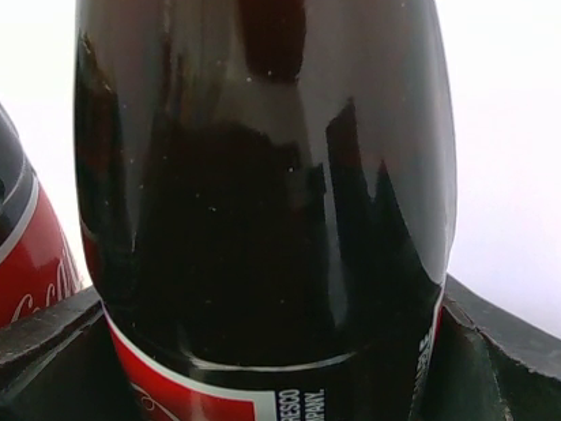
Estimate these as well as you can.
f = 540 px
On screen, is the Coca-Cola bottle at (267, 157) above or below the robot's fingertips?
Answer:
Above.
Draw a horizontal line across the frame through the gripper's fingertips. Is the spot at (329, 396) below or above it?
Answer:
Below.
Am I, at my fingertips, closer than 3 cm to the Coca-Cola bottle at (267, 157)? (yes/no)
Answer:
No.
